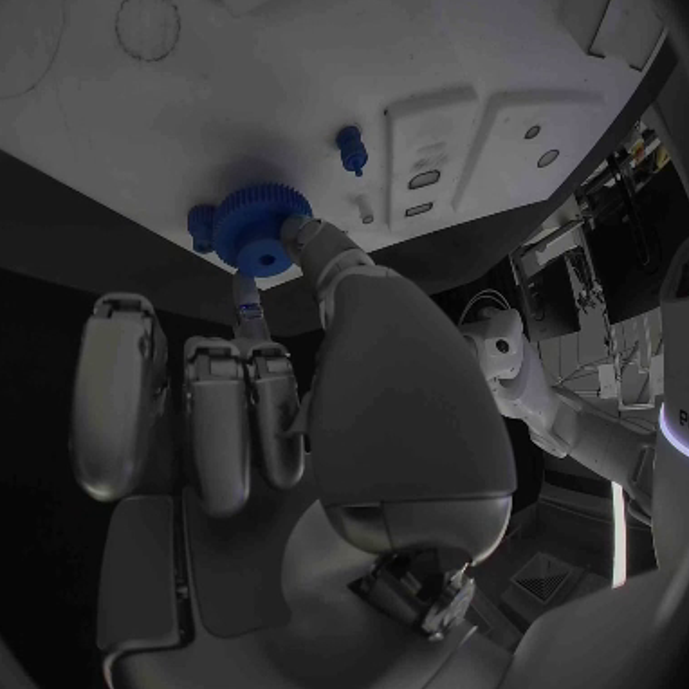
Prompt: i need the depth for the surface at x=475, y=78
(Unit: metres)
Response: 0.09

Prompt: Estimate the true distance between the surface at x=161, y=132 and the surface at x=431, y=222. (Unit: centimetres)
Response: 24

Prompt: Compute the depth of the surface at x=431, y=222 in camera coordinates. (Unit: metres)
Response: 0.23

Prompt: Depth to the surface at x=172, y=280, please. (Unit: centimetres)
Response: 20

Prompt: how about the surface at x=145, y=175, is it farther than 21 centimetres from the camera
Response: No.

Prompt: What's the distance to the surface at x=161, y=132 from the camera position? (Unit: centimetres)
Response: 7

